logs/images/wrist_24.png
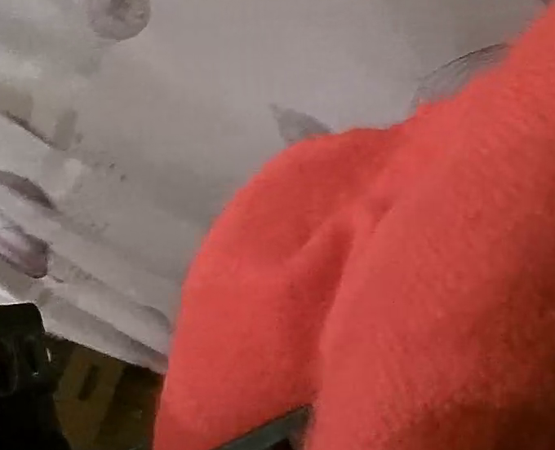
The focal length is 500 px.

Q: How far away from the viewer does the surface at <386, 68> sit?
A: Seen from the camera, the surface at <386, 68> lies at a depth of 35.2 cm.
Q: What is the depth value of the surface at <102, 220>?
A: The surface at <102, 220> is at a depth of 70.4 cm.
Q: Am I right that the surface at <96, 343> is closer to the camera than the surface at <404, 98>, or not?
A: No
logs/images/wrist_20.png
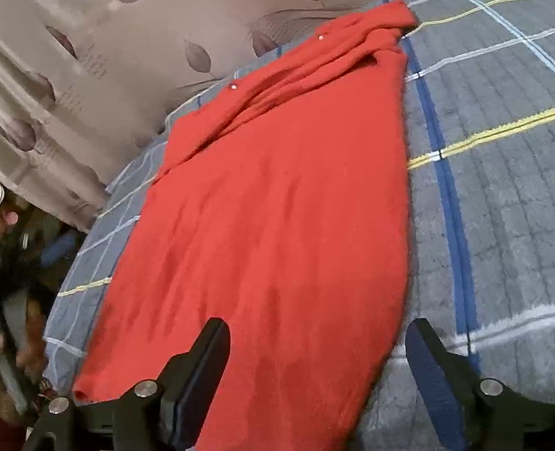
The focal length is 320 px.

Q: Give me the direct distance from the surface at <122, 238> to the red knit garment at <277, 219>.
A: A straight line from the surface at <122, 238> to the red knit garment at <277, 219> would be 34.8 cm long.
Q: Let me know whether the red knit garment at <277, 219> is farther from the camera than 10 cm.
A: Yes
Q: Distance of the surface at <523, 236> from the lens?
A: The depth of the surface at <523, 236> is 10.6 cm.
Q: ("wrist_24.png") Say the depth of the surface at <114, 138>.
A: The surface at <114, 138> appears at a camera distance of 53.6 cm.
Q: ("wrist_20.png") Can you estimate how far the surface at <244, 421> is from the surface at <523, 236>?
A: Between the surface at <523, 236> and the surface at <244, 421>, the distance is 15.2 cm.
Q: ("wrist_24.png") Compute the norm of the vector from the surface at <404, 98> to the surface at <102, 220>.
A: The direct distance between the surface at <404, 98> and the surface at <102, 220> works out to 49.0 cm.
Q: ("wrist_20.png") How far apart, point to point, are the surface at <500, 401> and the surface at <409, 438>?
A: As the crow flies, the surface at <500, 401> to the surface at <409, 438> is 5.0 cm.
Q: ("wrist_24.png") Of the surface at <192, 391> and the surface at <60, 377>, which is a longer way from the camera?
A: Given the surface at <192, 391> and the surface at <60, 377>, the farther one from the lens is the surface at <60, 377>.
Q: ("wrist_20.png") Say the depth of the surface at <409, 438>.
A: The range from the camera to the surface at <409, 438> is 9.1 cm.
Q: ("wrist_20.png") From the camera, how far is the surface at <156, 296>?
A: In camera coordinates, the surface at <156, 296> has a depth of 26.1 cm.
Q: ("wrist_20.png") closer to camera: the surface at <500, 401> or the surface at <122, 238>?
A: Comparing the surface at <500, 401> and the surface at <122, 238>, the smaller distance from the camera belongs to the surface at <500, 401>.
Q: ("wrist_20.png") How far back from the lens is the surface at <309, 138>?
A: From where the picture was taken, the surface at <309, 138> is about 25.8 cm away.
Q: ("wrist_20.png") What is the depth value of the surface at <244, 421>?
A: The camera sees the surface at <244, 421> at a depth of 13.4 cm.
